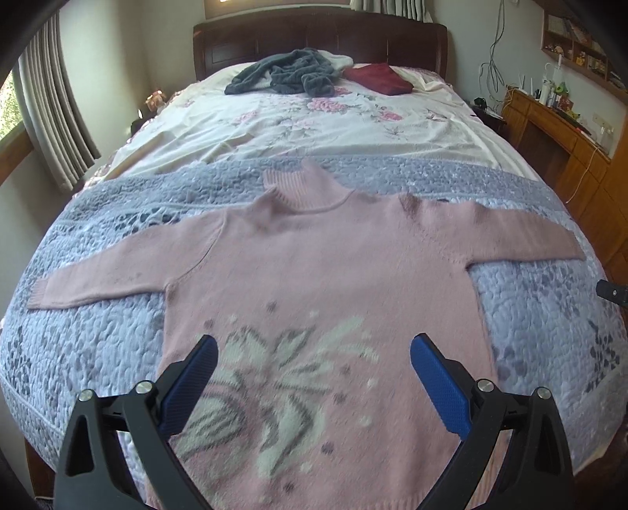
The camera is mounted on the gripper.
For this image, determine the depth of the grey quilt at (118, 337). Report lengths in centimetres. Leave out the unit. 25.4
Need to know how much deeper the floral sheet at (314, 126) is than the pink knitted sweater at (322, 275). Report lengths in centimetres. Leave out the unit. 32.8
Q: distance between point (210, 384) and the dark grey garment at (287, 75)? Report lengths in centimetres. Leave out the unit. 119.1
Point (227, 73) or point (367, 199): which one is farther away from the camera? point (227, 73)
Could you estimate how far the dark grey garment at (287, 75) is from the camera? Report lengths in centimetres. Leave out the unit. 84.6
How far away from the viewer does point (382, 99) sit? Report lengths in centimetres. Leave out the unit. 79.7
